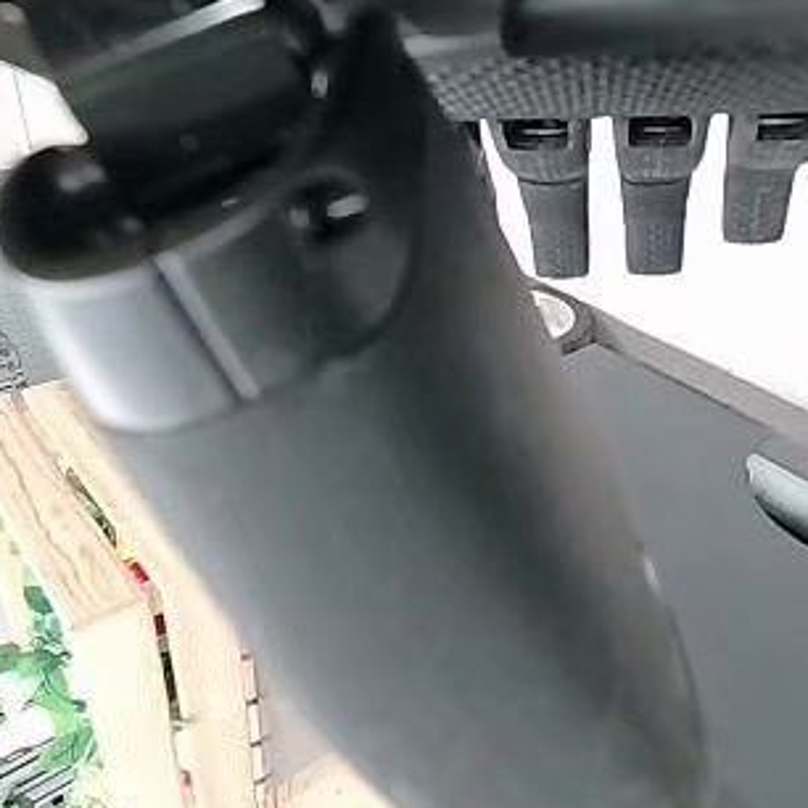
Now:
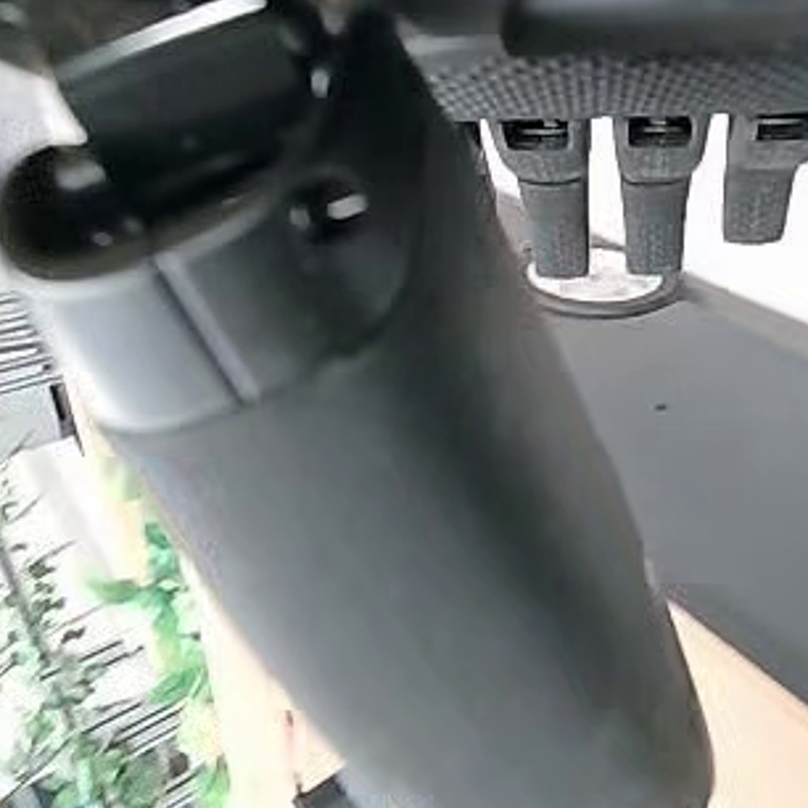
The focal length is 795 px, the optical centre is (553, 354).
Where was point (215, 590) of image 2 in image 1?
on the gripper
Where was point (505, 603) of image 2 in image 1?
on the gripper
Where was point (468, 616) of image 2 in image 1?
on the gripper
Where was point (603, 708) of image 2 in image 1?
on the gripper
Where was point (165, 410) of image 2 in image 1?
on the gripper
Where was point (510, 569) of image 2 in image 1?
on the gripper
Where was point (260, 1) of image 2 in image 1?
on the gripper
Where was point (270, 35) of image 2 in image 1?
on the gripper
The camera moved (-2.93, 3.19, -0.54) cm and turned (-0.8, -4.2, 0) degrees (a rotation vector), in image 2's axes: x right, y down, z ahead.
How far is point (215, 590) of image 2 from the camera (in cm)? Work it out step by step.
Same point in image 1: it moves with the camera, so can't triangulate
Depth ≈ 6.8 cm
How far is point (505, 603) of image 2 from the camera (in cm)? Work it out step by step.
Same point in image 1: it moves with the camera, so can't triangulate
Depth ≈ 6.7 cm
